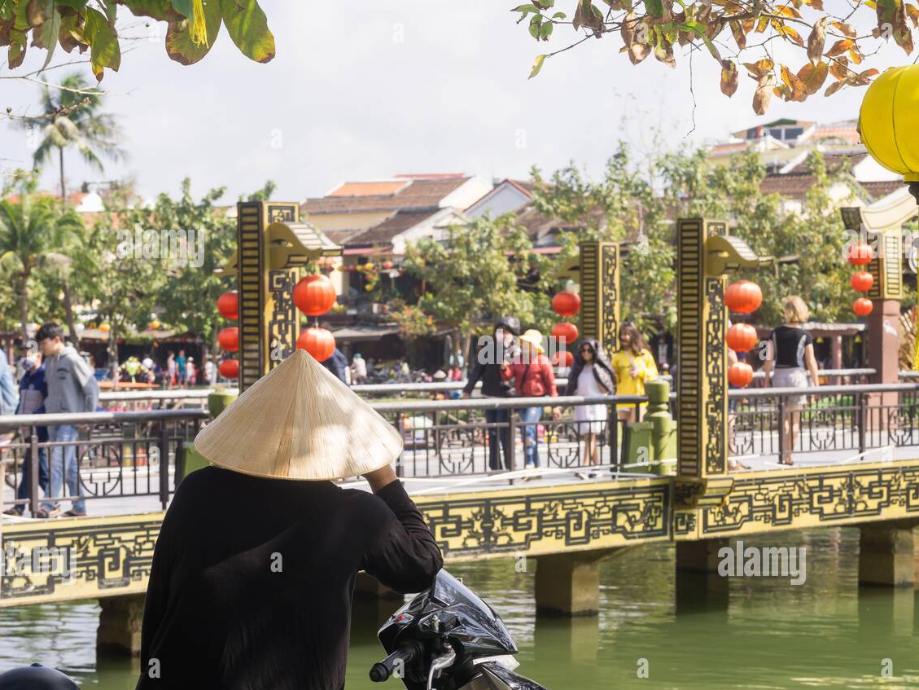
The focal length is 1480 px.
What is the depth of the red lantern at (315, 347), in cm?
1053.1
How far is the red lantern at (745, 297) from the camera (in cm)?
1318.8
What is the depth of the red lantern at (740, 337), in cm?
1339.1
